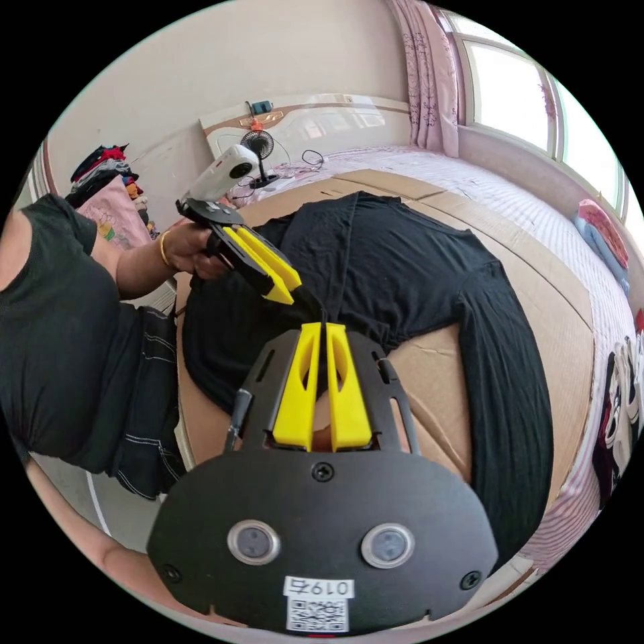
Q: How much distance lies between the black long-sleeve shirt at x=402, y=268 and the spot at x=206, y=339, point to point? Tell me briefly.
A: Straight line: 0.454 m.
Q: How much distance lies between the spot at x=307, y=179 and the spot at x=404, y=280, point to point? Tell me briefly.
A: Straight line: 1.150 m.
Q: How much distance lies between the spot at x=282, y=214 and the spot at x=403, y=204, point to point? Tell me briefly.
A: Straight line: 0.478 m.
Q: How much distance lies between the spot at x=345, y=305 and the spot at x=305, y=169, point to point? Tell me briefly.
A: Straight line: 1.535 m.
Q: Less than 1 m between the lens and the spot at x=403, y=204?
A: Yes.
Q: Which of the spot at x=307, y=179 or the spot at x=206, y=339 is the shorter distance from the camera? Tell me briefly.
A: The spot at x=206, y=339, by the look of it.
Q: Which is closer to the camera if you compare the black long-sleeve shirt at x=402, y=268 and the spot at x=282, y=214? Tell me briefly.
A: The black long-sleeve shirt at x=402, y=268 is in front.
